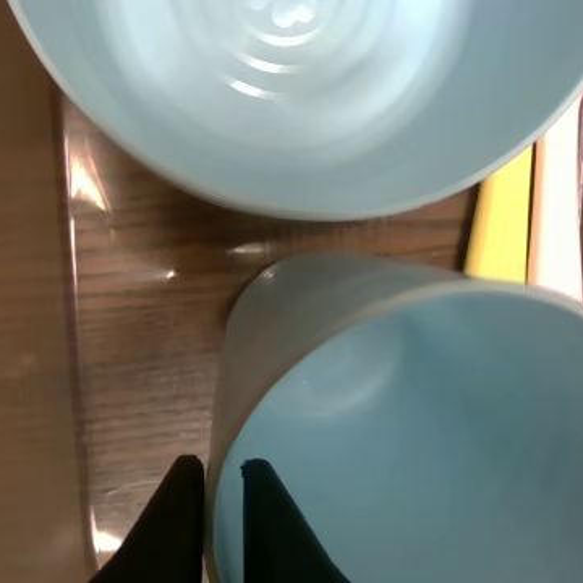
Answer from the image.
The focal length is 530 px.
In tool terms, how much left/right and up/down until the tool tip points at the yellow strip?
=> right by 3.3 inches, up by 1.0 inches
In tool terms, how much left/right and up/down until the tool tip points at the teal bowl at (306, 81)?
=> right by 0.9 inches, up by 2.4 inches
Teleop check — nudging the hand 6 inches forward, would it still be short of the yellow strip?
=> no
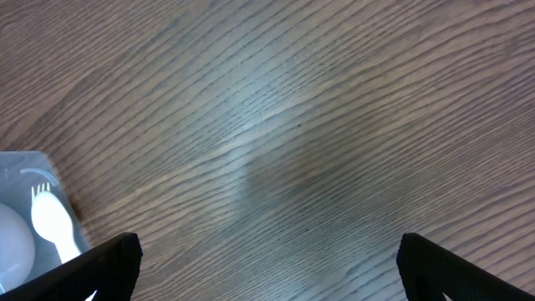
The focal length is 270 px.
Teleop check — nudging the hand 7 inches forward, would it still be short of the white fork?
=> no
